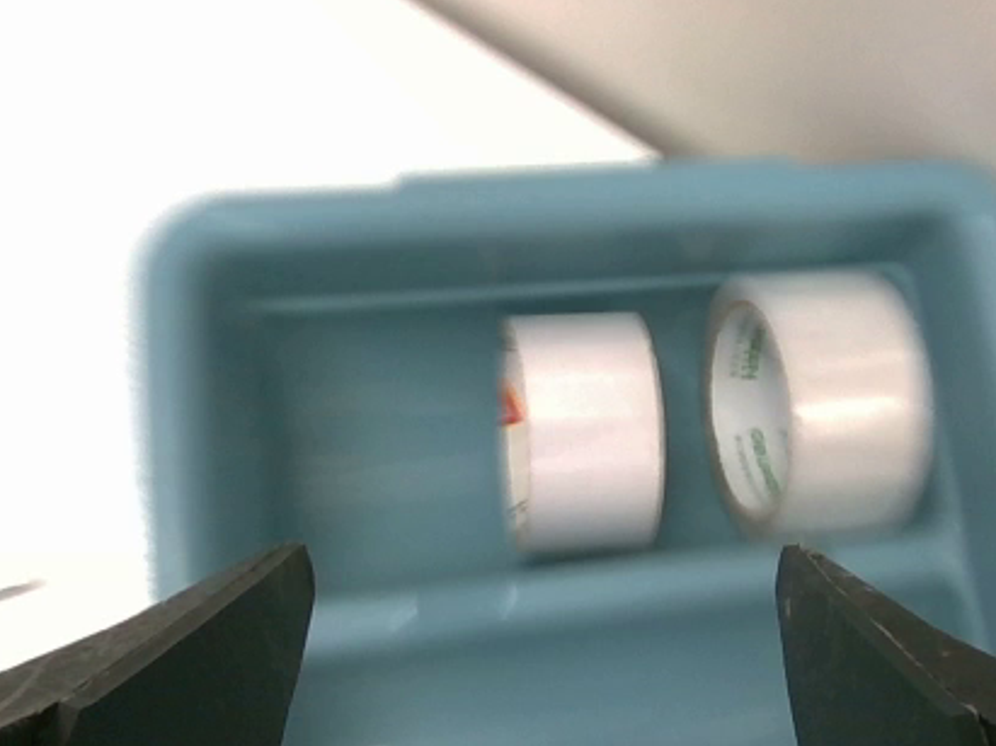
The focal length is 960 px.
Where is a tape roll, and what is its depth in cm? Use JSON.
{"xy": [580, 371], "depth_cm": 32.8}
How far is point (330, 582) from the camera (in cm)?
36.3
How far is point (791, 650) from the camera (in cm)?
14.0
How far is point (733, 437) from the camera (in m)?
0.388
